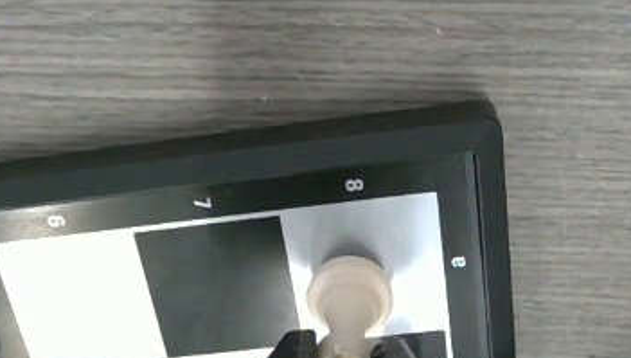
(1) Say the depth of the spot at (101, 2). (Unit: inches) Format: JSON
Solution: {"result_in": 6.6}
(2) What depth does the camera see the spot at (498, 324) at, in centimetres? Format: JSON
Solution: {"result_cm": 16.8}
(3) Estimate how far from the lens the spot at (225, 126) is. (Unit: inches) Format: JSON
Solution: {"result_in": 6.8}
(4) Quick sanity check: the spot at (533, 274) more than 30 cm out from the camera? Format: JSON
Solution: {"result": false}
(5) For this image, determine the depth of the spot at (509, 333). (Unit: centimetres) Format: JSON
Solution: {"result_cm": 16.9}
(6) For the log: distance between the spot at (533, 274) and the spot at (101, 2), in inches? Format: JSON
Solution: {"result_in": 4.5}
